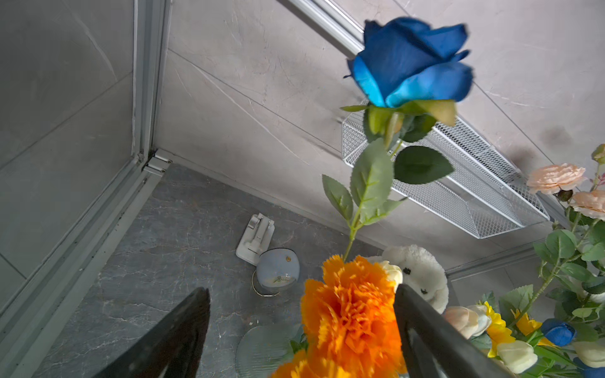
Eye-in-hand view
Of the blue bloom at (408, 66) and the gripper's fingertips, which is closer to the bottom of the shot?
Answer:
the gripper's fingertips
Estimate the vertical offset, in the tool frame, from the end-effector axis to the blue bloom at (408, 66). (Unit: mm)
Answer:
88 up
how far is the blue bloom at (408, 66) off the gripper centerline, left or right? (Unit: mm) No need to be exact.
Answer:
59 right
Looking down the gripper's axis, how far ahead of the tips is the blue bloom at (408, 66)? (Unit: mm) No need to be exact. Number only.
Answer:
70
